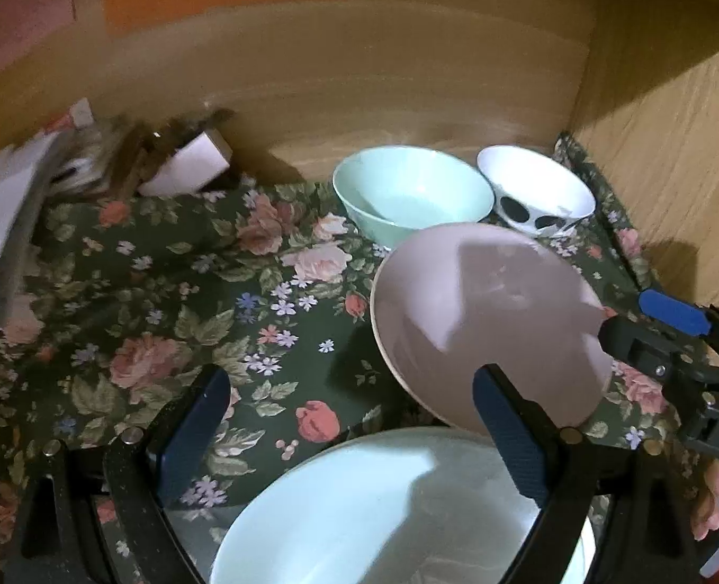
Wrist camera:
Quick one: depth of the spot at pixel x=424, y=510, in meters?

0.14 meters.

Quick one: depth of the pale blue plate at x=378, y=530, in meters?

0.14 meters.

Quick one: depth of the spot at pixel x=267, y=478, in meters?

0.16 meters.

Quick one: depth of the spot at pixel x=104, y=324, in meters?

0.21 meters.

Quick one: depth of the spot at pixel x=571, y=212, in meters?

0.31 meters.

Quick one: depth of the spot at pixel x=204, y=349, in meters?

0.21 meters.

